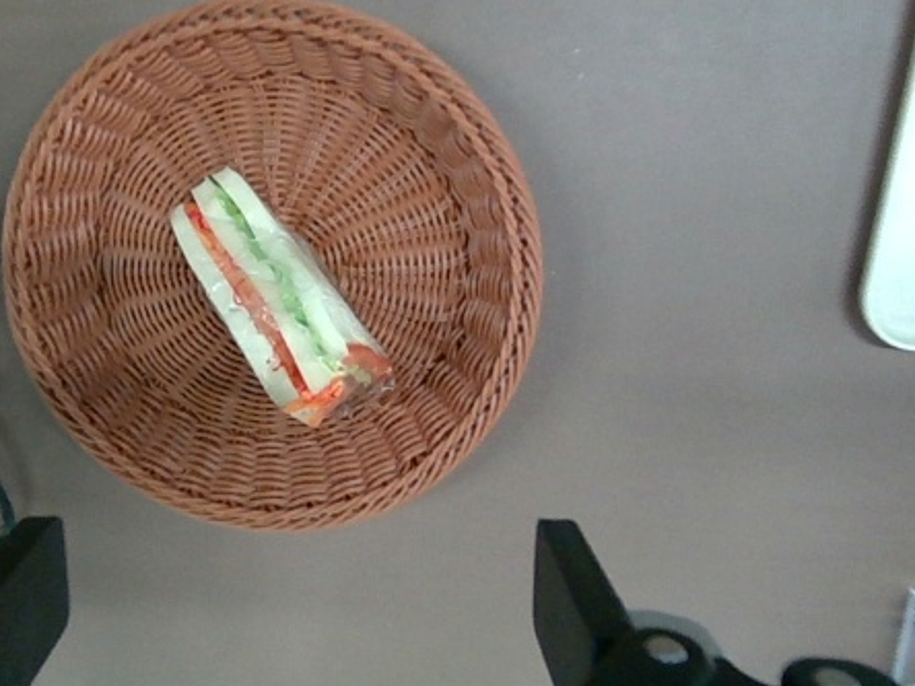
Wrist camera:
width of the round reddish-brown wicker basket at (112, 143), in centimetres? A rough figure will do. about 29cm
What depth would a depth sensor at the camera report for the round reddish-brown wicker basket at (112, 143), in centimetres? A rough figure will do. about 45cm
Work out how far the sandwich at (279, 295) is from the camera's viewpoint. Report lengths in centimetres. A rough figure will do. about 39cm
